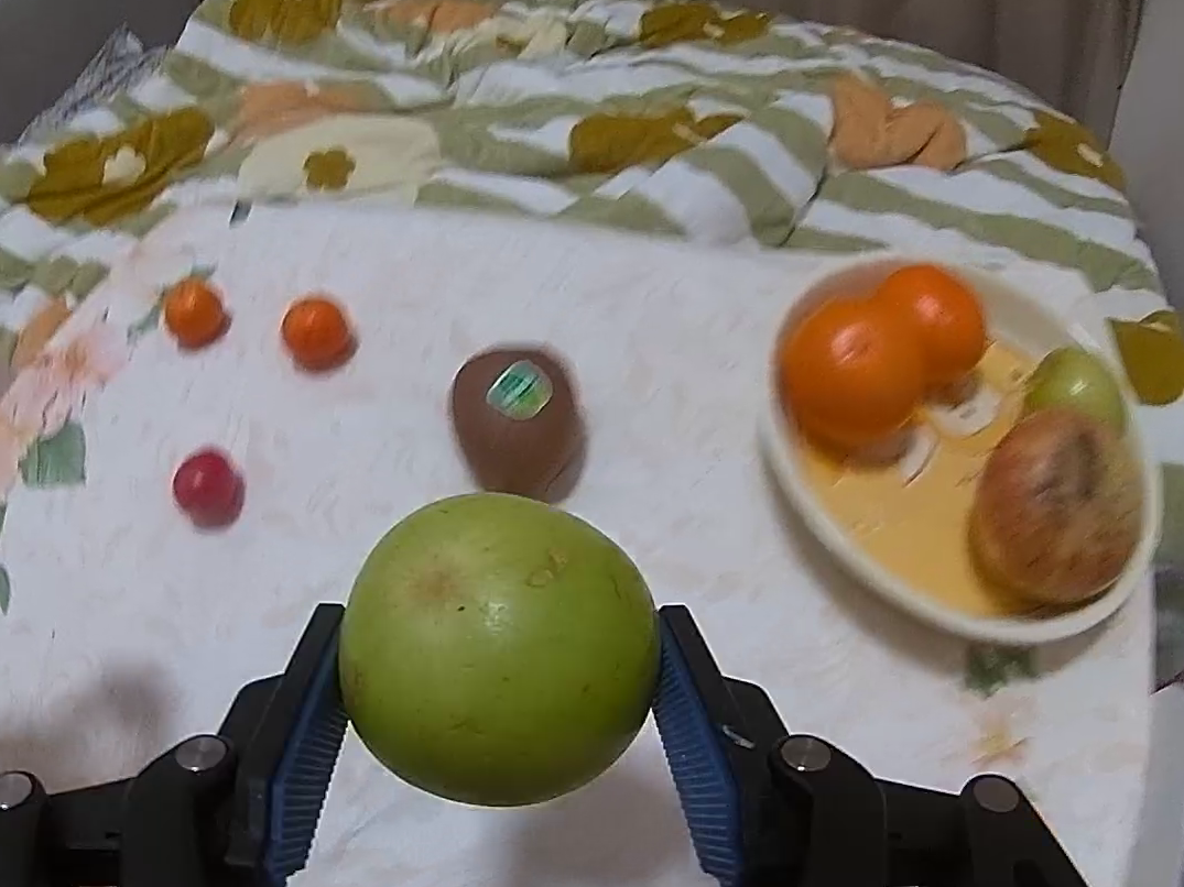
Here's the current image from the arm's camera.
### open gripper how much for the green fruit at (x=498, y=653)?
4.7 cm

### Which of the two, the green fruit at (x=498, y=653) or the small red fruit at (x=205, y=489), is further from the camera?
the small red fruit

### What's the distance between the small red fruit at (x=205, y=489) and the green fruit at (x=498, y=653)?
23.4 cm

